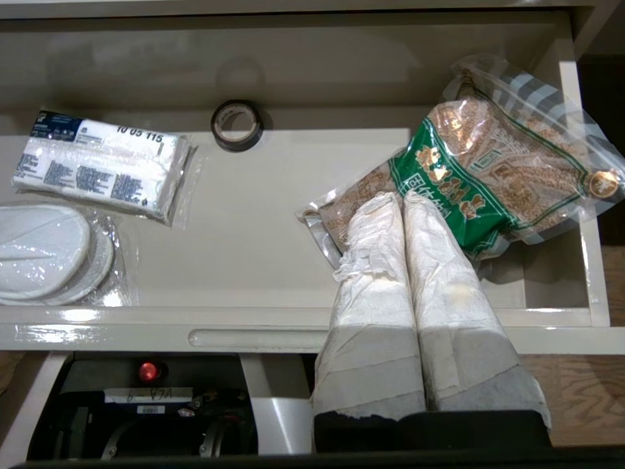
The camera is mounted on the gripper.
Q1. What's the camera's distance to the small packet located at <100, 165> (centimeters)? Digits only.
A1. 49.0

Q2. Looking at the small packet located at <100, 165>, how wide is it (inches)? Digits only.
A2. 3.7

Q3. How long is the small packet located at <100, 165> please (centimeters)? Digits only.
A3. 19.3

